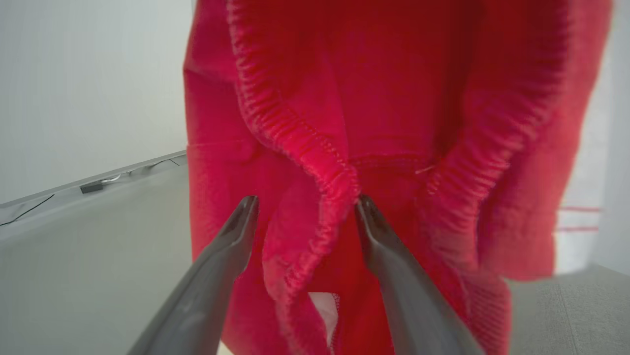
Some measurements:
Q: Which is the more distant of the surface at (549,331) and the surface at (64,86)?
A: surface at (64,86)
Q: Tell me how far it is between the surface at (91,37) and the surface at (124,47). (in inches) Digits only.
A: 2.7
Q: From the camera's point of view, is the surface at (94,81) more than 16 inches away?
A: yes
